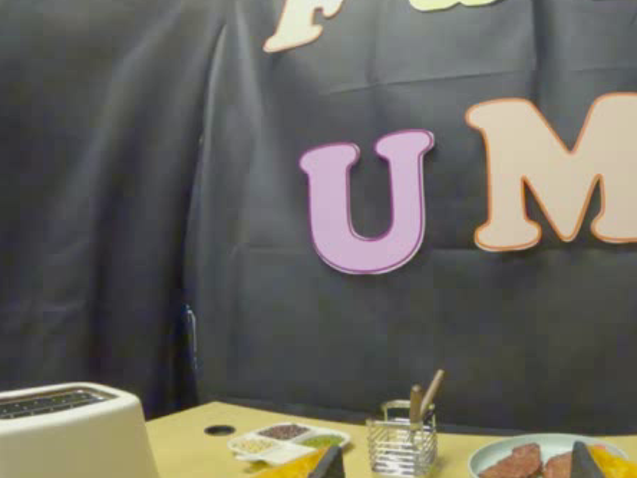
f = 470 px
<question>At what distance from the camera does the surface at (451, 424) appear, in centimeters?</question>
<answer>81.3cm</answer>
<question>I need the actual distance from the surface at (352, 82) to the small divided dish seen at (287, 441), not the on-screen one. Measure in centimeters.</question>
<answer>83.1cm</answer>
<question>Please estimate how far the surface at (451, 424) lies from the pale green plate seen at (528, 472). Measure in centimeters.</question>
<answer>36.7cm</answer>
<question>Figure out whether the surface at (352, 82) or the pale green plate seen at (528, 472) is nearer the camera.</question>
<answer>the pale green plate seen at (528, 472)</answer>
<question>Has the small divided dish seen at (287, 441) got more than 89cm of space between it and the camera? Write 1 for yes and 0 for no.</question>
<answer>0</answer>
